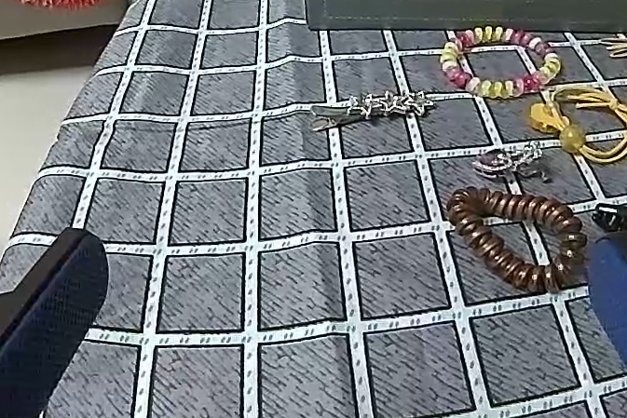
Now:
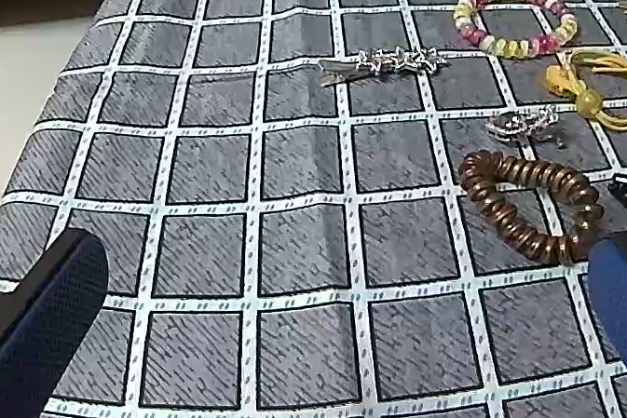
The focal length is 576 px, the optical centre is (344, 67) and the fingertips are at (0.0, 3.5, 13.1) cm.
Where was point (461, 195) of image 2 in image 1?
[450, 230]
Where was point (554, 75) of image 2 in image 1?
[538, 113]
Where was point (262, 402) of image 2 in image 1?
out of view
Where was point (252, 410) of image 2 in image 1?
out of view
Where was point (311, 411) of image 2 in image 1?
out of view
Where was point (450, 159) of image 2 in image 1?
[439, 196]
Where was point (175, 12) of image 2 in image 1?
[172, 62]
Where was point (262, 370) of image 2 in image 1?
[263, 398]
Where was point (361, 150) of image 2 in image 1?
[353, 190]
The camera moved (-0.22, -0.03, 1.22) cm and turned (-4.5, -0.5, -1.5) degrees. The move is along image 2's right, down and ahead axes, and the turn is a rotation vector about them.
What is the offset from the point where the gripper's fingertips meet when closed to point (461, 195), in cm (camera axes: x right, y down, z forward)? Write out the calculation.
Same point in image 1: (450, 230)
Lens distortion: small
Corrected for the turn = (450, 230) rotated by (4.5, 0.5, 1.5) degrees = (449, 185)
Parallax in x = 449 − 461 = -12 px
Pixels from centre = 449 − 344 = 105 px
Depth = (focal length × move right − pixels from centre × move ahead) / parallax = (576 × (-0.22) − 105 × 1.22) / (-12) = (-126.72 − 128.1) / (-12) = -254.82 / (-12) = 21.2 cm
Right of the camera ≈ 4.5 cm
Down from the camera ≈ 4.9 cm
From the fingertips = (right, down, depth) − fingertips = (4.5, 4.9, 21.2) − (0.0, 3.5, 13.1) = (4.5, 1.4, 8.1) cm
Between the fingers? no
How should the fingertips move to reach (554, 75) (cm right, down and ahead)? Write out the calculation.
Same point in image 1: (538, 113)
Lens distortion: too large to triangulate
Depth by eye ≈ 26.8 cm
Right of the camera ≈ 10.3 cm
Down from the camera ≈ 0.4 cm
From the fingertips = (right, down, depth) − fingertips = (10.3, 0.4, 26.8) − (0.0, 3.5, 13.1) = (10.3, -3.1, 13.7) cm
Between the fingers? no
